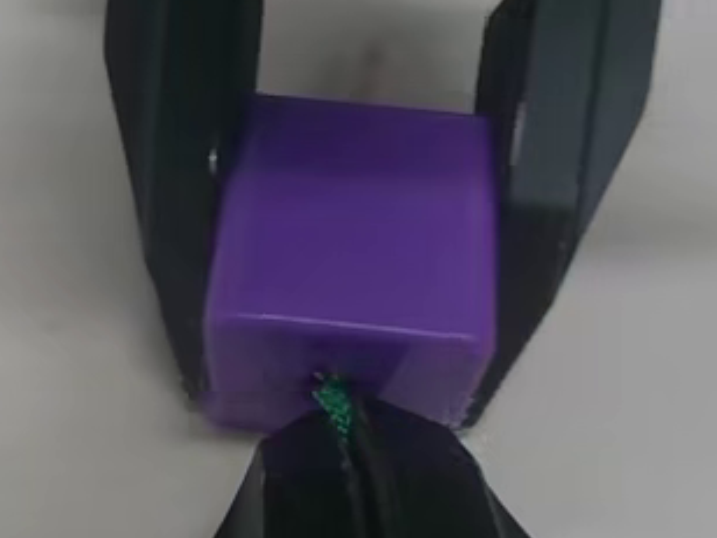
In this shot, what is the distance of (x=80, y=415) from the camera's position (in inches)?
4.06

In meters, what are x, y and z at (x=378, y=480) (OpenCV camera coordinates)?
(0.002, 0.018, 0.076)

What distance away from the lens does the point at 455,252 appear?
9.4 cm

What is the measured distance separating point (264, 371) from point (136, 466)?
2.0 centimetres

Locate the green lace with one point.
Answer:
[334,406]

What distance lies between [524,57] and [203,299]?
4.1 cm

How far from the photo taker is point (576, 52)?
0.095 metres

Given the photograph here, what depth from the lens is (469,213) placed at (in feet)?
0.320

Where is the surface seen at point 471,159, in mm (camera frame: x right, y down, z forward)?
(12, -12, 102)

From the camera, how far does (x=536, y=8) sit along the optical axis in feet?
0.312

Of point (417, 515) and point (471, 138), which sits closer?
point (417, 515)

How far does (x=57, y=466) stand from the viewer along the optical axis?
9.9 centimetres

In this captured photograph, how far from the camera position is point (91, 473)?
0.099 meters

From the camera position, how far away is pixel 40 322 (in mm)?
109

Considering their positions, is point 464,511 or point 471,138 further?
point 471,138

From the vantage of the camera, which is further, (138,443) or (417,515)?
(138,443)
